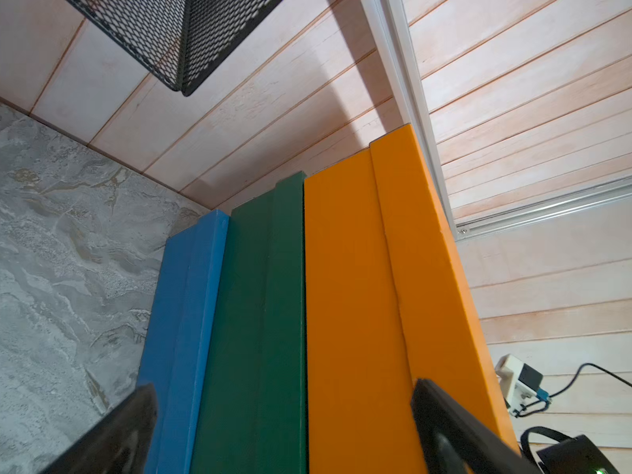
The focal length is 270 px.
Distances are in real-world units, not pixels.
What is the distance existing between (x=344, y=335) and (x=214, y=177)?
0.35 metres

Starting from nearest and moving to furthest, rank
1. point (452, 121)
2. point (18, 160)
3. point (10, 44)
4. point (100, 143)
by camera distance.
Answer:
point (10, 44) → point (18, 160) → point (100, 143) → point (452, 121)

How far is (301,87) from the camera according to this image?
33.9 centimetres

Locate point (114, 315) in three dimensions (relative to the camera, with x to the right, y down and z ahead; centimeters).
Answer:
(-24.9, 9.0, 29.8)

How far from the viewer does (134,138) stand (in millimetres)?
346

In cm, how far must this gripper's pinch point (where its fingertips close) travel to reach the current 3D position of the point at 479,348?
13.7

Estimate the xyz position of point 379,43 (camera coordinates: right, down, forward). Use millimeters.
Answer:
(58, -173, 266)

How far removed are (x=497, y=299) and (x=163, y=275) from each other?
732 millimetres

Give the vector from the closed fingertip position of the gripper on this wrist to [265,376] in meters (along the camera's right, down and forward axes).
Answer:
(-0.033, 0.060, 0.129)

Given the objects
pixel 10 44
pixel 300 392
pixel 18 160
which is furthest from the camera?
pixel 18 160

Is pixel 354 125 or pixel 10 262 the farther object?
pixel 354 125

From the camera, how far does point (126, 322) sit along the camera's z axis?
308mm

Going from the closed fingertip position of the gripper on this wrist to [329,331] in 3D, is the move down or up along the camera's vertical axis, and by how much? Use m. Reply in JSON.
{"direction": "down", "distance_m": 0.020}

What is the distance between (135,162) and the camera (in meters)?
0.38

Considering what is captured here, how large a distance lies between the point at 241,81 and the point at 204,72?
200 mm

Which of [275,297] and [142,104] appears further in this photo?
[142,104]

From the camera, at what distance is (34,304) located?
0.24 metres

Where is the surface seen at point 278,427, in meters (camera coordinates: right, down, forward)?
(-0.029, 0.137, 0.199)

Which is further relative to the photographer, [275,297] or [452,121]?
[452,121]

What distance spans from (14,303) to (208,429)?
0.22 m

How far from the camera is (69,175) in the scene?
0.975 ft

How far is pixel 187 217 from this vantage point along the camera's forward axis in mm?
436

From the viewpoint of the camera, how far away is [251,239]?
31.0 centimetres

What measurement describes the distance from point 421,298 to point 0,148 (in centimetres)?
43.1

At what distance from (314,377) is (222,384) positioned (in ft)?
0.33

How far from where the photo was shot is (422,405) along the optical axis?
0.09 meters

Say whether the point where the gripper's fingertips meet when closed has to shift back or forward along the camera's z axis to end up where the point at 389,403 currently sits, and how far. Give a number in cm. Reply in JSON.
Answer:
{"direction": "forward", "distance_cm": 8.5}
